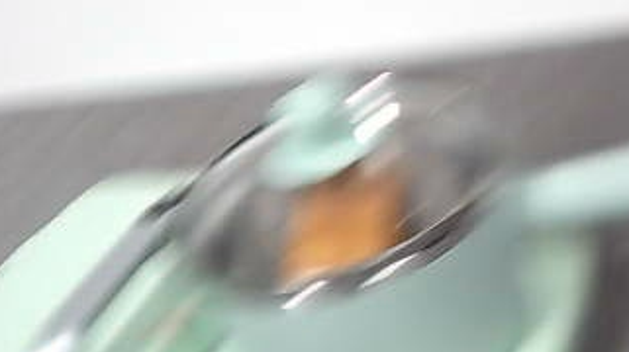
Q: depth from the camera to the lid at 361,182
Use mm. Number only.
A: 407
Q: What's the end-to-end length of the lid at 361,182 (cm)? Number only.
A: 14.9
